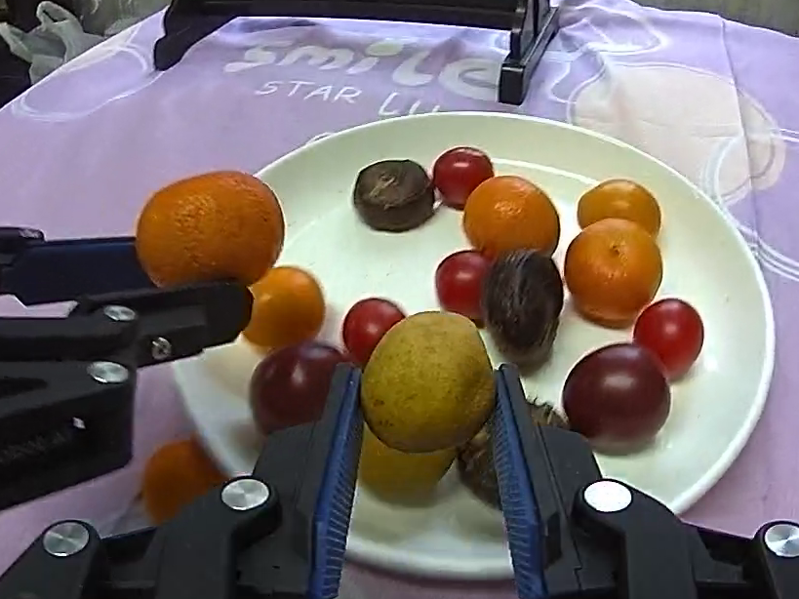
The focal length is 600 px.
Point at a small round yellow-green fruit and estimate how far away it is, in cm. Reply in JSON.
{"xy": [426, 386], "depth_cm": 10.9}
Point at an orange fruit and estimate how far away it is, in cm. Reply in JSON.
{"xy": [210, 223], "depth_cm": 15.2}
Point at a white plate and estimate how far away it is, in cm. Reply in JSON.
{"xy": [454, 537], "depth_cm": 18.0}
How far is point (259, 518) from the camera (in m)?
0.07
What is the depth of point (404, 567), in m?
0.15
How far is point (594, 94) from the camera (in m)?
0.42
